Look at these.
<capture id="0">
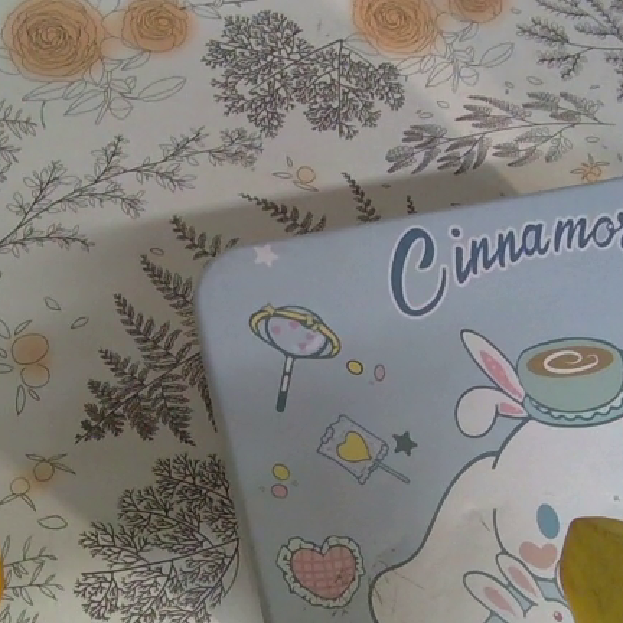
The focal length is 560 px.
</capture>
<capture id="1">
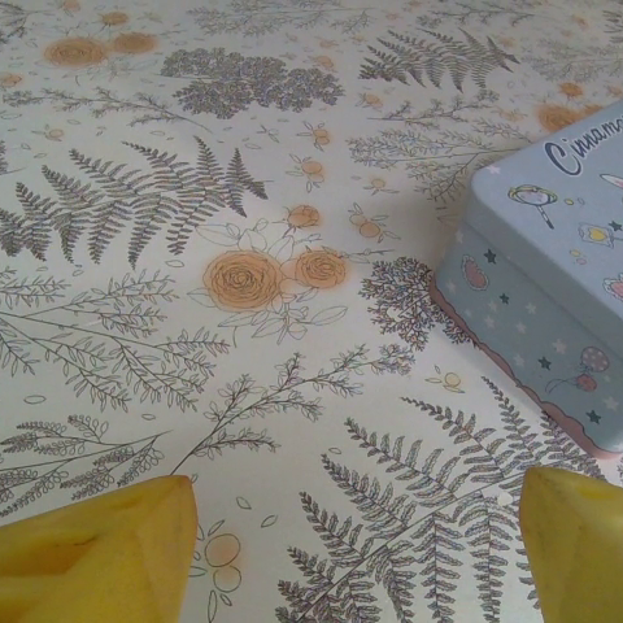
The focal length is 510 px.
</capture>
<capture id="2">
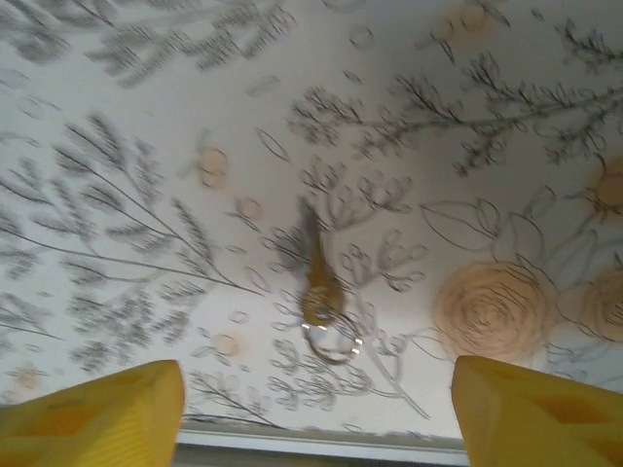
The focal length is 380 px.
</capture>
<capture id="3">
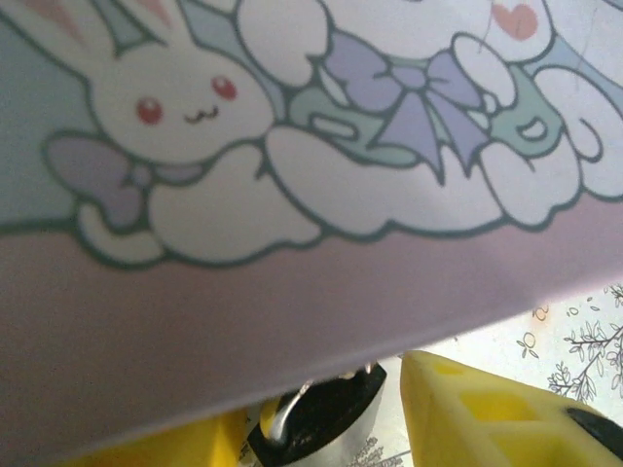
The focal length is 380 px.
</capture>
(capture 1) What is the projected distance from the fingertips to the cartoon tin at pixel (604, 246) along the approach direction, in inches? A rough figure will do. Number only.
5
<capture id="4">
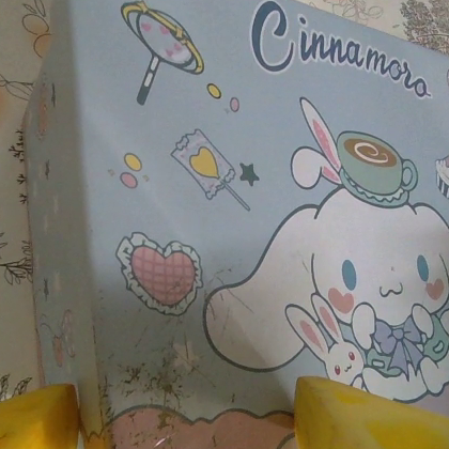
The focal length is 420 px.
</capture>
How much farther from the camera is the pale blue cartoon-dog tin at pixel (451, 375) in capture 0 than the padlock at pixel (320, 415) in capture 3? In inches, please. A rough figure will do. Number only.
2
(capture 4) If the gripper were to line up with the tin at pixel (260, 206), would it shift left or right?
right
